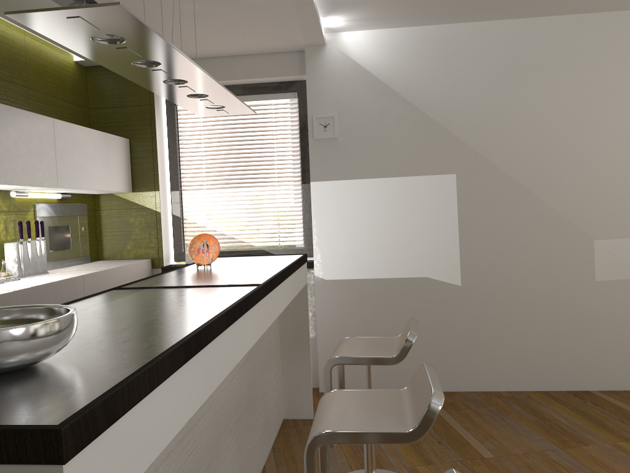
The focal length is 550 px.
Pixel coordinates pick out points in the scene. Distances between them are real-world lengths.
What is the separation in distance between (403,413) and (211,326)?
0.74m

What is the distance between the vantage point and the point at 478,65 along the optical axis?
402 cm

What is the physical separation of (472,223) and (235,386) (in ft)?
7.64

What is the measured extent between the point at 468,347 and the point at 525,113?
1.79 metres

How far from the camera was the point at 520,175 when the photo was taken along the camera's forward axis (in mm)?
4027

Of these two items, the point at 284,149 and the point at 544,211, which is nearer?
the point at 544,211

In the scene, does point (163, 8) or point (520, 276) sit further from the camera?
point (520, 276)

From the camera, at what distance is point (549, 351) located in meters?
4.07

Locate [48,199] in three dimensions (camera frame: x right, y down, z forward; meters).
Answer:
(-1.88, -0.26, 3.85)

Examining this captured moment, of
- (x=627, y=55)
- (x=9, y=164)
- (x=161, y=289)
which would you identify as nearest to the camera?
(x=161, y=289)

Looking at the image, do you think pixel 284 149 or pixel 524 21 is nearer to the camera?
pixel 524 21

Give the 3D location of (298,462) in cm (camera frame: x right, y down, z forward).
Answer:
(-10, 128, 310)

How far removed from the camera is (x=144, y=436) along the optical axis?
107 cm

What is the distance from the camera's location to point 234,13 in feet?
11.1

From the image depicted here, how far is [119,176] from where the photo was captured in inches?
167

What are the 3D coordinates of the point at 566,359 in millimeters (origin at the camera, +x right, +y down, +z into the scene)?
(1875, 914, 4062)

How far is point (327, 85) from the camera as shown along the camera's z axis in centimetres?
414

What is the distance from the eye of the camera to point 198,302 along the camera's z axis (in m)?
1.88

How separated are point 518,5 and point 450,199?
54.8 inches

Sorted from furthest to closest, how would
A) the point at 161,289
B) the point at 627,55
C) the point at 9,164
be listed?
the point at 627,55, the point at 9,164, the point at 161,289

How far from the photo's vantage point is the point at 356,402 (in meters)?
1.94

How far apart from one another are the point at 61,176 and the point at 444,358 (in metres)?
2.98

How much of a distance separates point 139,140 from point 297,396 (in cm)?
238
